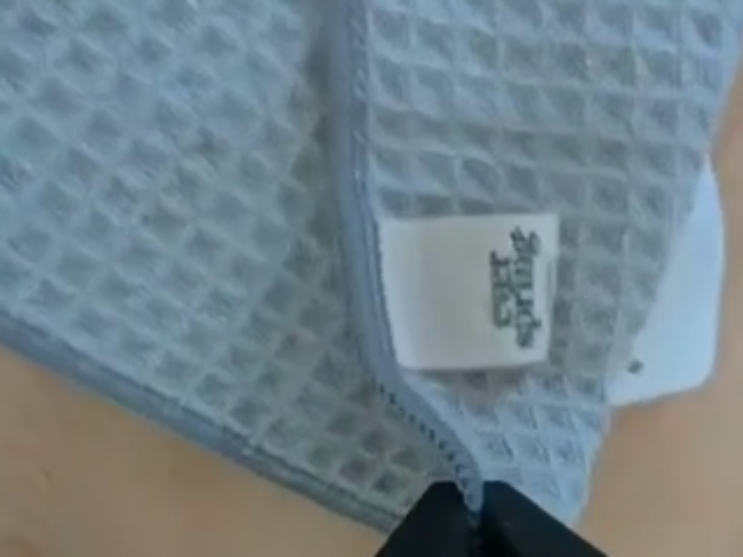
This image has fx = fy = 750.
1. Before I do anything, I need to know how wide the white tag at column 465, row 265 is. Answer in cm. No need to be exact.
~3 cm
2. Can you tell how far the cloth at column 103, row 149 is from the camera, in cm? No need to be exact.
~11 cm
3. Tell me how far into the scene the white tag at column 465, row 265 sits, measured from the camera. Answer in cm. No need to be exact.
~12 cm
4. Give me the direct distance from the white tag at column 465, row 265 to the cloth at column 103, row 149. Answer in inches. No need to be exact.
~2 in
